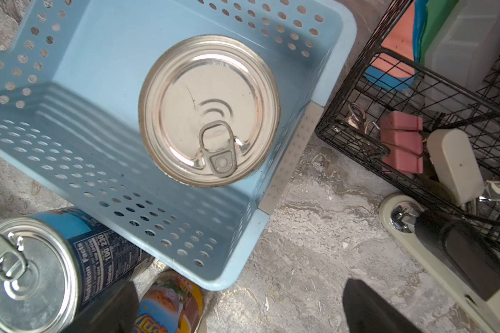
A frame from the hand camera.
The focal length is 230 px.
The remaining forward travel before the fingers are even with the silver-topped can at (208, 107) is 3 inches.
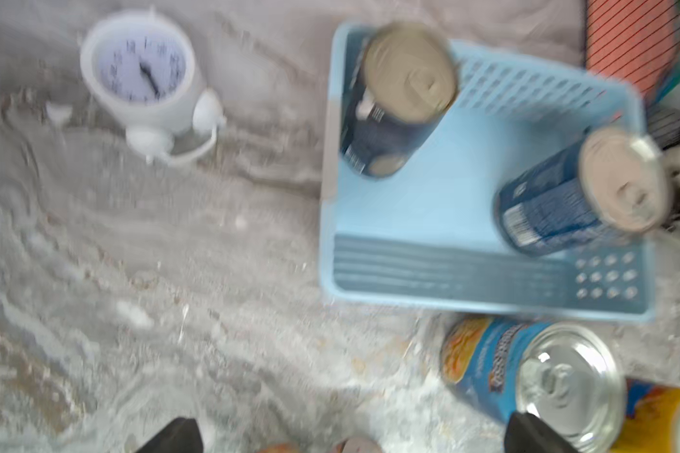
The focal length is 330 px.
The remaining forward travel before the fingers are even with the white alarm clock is 10 inches.
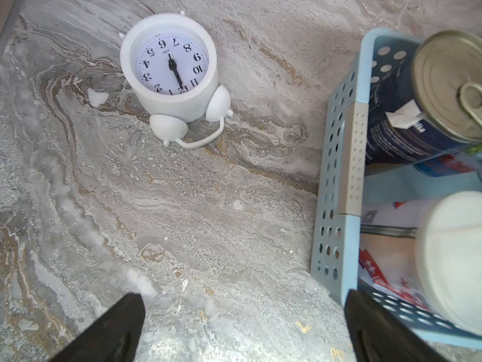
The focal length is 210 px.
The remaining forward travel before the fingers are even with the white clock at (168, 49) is 7 inches.
